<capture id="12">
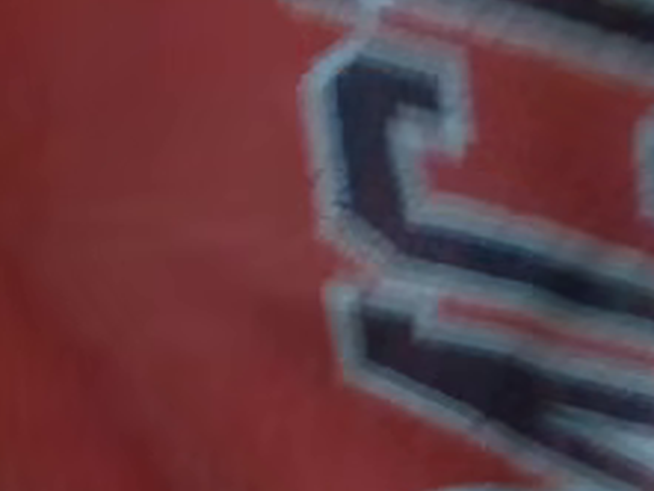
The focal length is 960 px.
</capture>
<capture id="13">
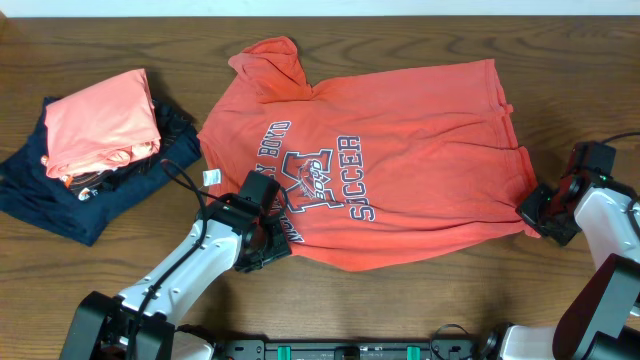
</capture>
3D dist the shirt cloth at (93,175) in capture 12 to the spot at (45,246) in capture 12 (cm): 0.8
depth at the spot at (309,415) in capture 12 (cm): 9.0
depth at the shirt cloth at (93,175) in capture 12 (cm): 7.9
